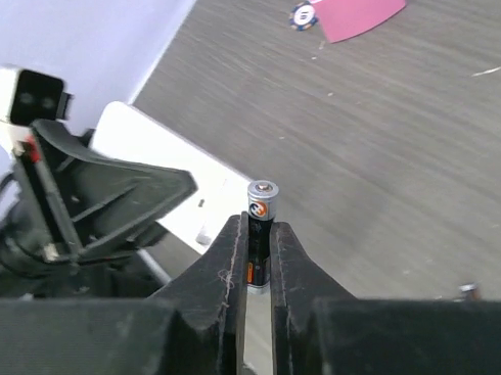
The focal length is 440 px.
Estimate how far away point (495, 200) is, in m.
0.380
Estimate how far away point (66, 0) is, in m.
0.608
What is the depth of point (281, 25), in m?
0.561
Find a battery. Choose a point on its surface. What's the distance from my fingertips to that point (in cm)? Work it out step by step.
Where the fingertips would meet: at (259, 230), depth ≈ 14.9 cm
Battery: at (261, 188), depth ≈ 13.7 cm
Forward = object depth − fingertip depth = 13.7 − 14.9 = -1.2 cm
Right of the fingertips ≈ 0.1 cm
Down from the fingertips ≈ -1.4 cm
Total distance = √(forward² + right² + down²) = √((-1.2)² + 0.1² + (-1.4)²) = 1.8 cm
